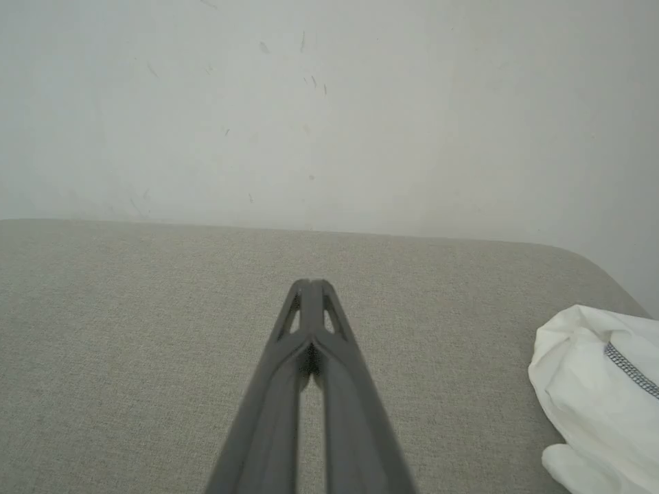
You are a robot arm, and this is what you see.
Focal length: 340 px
Question: Which lies at a shorter distance from the camera: pixel (429,303) or pixel (111,432)?
Answer: pixel (111,432)

Question: Pixel (296,105) — depth? I need it in inches. Digits only.
Answer: 22.4

Question: nearer the camera? pixel (610,188) or pixel (134,235)
Answer: pixel (134,235)

Question: what depth is pixel (570,272) at
I need it in inches. Digits only.
Answer: 17.9

Question: Report the point-to-point distance between pixel (570,272) and pixel (349,193). I need it in inches. Digits only.
Answer: 14.1

